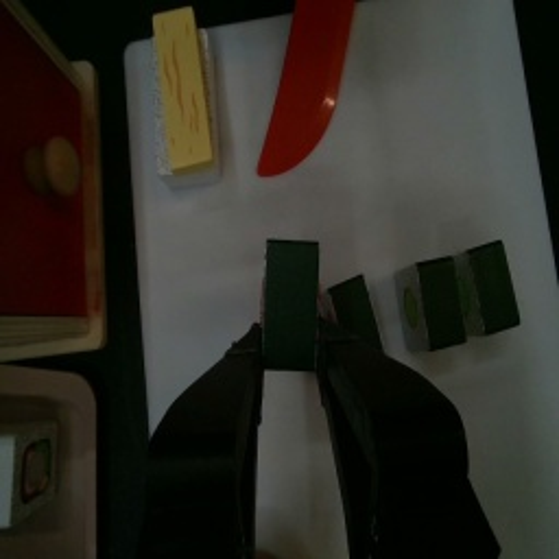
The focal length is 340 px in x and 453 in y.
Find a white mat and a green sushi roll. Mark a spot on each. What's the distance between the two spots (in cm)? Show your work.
White mat: pixel (415, 156), depth ≈ 22.5 cm
Green sushi roll: pixel (448, 300), depth ≈ 18.5 cm
Gap in the image plane ≈ 7.0 cm
Depth gap = 22.5 - 18.5 = 4.0 cm
Distance = √(gap in the image plane² + depth gap²) = √(7.0² + 4.0²) = 8.1 cm
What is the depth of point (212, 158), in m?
0.20
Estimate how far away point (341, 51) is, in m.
0.23
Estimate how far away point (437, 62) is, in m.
0.23
